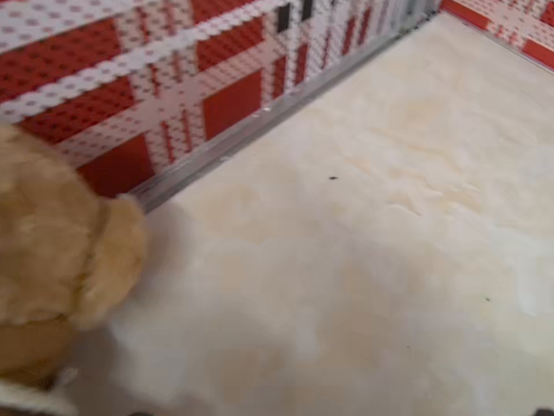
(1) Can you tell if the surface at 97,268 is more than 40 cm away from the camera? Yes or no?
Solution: No.
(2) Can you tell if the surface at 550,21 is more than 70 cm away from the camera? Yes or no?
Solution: No.
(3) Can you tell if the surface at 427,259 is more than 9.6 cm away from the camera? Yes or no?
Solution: Yes.
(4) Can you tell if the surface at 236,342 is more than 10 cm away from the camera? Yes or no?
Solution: Yes.
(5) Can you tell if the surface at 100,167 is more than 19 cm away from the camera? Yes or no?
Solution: Yes.
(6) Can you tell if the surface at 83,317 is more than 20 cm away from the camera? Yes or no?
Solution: No.
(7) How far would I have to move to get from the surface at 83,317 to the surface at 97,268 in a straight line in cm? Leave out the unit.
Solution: 1.9
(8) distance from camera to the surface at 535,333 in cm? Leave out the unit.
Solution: 21.0
